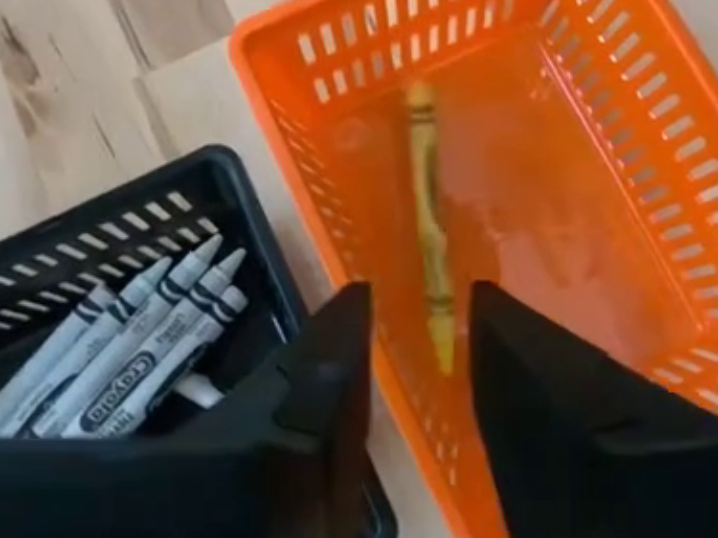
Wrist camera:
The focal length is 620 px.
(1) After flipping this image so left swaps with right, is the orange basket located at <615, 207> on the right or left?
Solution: left
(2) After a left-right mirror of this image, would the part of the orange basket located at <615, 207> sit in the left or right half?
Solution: left
